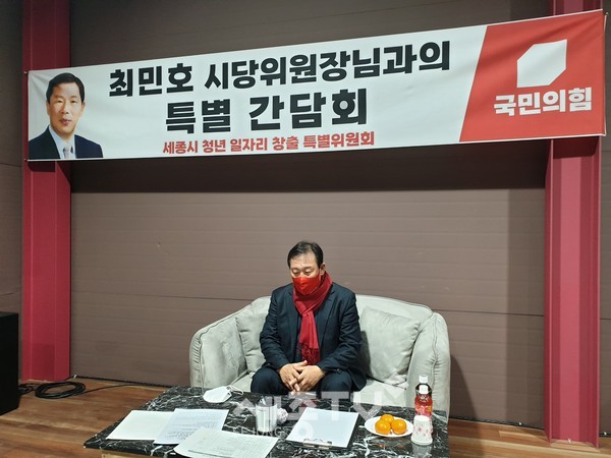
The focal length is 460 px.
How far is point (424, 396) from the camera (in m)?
1.613
